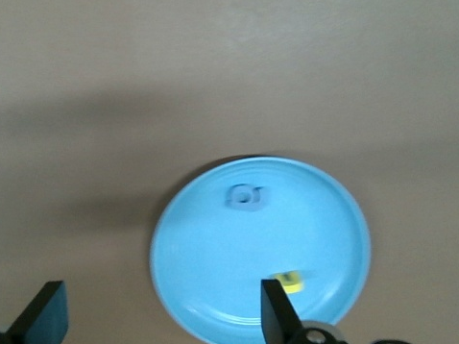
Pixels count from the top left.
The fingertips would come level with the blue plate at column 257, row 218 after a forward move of 18.8 cm.
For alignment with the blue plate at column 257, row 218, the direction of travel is right.
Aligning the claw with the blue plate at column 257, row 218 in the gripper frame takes 7.9 cm to the right and 2.4 cm down.
